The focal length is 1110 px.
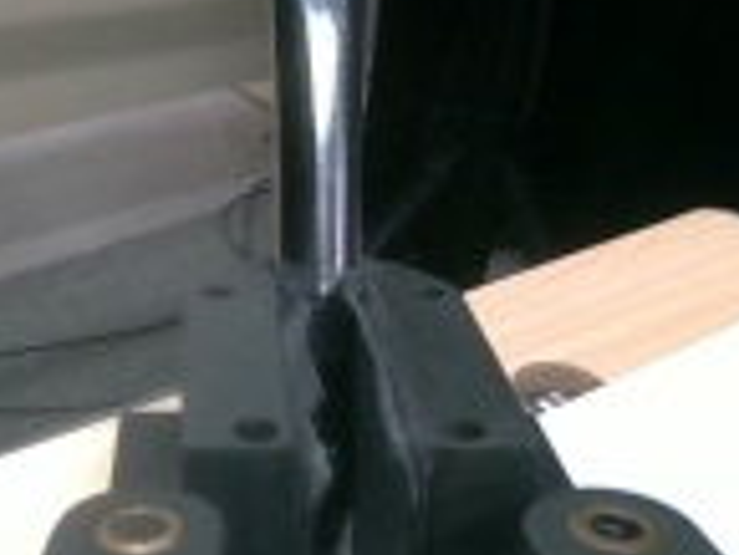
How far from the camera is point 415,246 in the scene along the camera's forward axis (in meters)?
1.685

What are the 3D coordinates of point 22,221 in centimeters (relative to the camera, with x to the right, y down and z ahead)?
(-59.6, -9.7, 183.9)

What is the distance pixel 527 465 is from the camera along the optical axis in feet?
0.261

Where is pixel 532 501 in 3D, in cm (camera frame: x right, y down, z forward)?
(1.1, 1.6, 8.0)

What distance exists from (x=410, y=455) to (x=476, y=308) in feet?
1.639

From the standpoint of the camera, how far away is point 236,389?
3.28 inches

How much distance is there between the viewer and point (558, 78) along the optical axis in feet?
5.090

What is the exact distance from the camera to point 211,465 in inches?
3.00

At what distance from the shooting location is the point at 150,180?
2032 mm

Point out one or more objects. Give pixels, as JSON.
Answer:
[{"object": "brush", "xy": [313, 2]}]

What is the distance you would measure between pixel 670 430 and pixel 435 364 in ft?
1.349

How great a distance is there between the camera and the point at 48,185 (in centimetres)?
195.0

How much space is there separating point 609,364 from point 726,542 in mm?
139

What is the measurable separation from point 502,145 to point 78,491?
128.2 cm

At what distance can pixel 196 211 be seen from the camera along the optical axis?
6.509 feet
